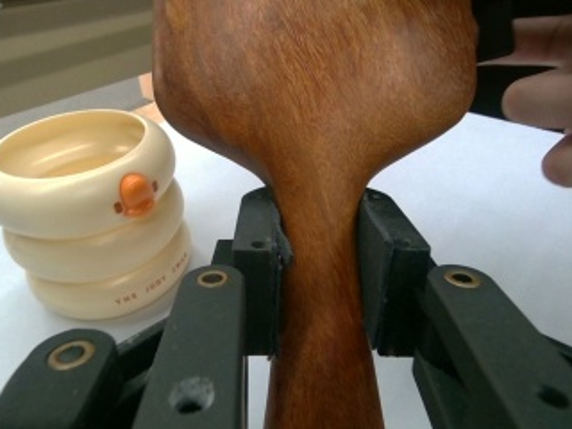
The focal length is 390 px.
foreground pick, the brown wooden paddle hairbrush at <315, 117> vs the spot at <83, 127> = The brown wooden paddle hairbrush at <315, 117>.
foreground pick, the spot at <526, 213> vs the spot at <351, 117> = The spot at <351, 117>.
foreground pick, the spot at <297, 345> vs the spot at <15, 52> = The spot at <297, 345>.
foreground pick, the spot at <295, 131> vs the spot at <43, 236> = The spot at <295, 131>.
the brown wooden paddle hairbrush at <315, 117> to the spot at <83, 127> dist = 206 mm.
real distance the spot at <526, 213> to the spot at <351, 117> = 295 mm.
